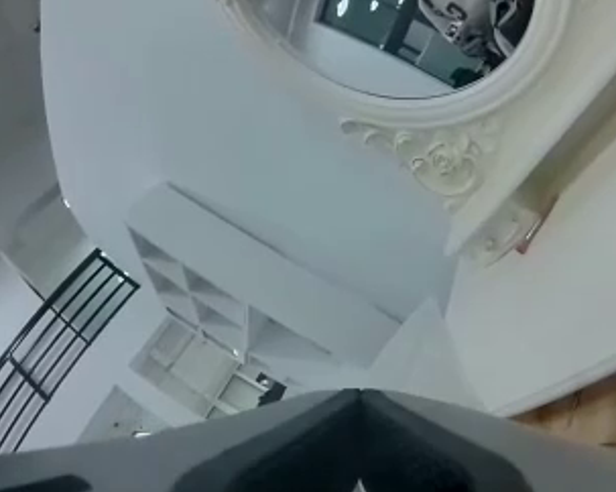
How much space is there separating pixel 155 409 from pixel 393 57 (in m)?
3.338

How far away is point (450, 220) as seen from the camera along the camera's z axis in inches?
28.34

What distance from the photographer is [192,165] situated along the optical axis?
1156mm

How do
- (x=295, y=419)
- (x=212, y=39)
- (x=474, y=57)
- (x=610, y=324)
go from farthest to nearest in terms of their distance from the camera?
(x=212, y=39)
(x=474, y=57)
(x=610, y=324)
(x=295, y=419)

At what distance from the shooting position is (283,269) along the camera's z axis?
47.84 inches

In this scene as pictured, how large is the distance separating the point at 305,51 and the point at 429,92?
0.285 metres

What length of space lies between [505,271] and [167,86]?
108.1cm

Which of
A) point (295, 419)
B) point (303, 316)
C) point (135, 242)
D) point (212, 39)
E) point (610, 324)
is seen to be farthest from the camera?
point (135, 242)

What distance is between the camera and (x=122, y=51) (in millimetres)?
904

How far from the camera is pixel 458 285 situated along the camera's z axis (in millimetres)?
659

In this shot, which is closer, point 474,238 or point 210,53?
point 474,238

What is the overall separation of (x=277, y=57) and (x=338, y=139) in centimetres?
24.0

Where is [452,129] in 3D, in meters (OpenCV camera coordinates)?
(0.268, -0.224, 0.514)

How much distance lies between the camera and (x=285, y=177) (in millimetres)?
932

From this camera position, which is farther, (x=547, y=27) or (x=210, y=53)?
(x=210, y=53)

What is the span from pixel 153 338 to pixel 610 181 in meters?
3.581

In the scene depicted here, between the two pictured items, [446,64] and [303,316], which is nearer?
[446,64]

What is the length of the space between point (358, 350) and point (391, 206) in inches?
22.34

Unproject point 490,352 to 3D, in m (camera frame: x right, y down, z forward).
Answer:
(0.269, 0.164, 0.394)

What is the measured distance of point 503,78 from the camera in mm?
401

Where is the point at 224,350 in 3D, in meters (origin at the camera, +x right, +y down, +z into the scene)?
(-0.532, 0.652, 1.888)

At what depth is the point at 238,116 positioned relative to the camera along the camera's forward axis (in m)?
0.854

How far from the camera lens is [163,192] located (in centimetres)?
132.3
